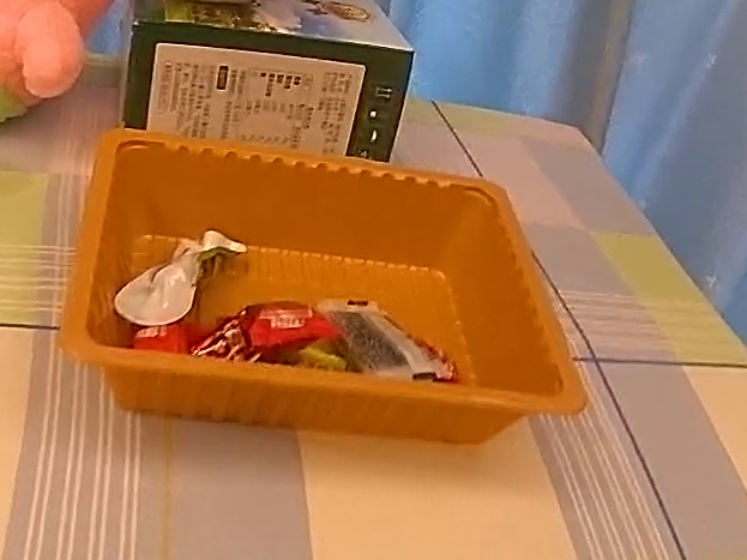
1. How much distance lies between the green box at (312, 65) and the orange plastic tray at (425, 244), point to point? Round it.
0.15 m.
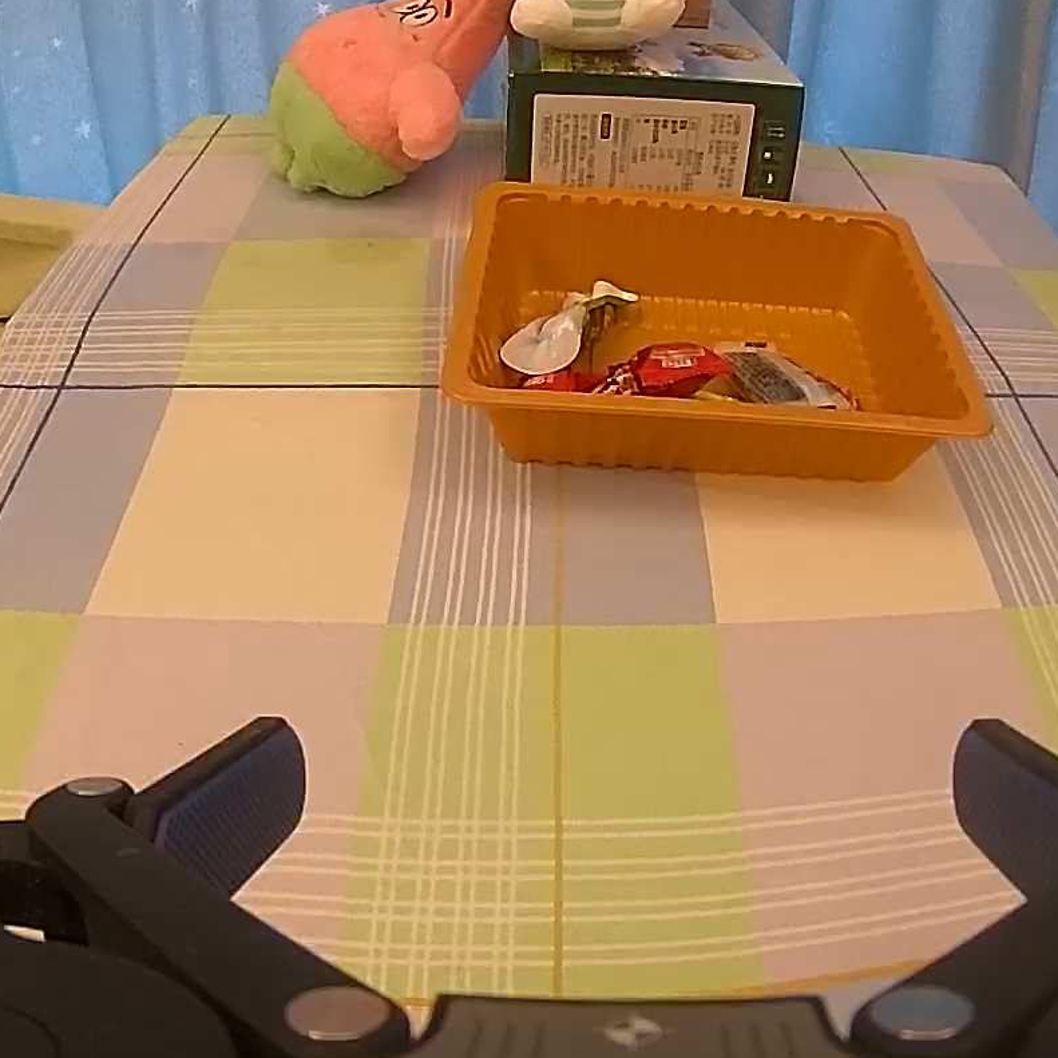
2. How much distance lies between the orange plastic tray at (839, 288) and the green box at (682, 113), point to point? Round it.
0.16 m.
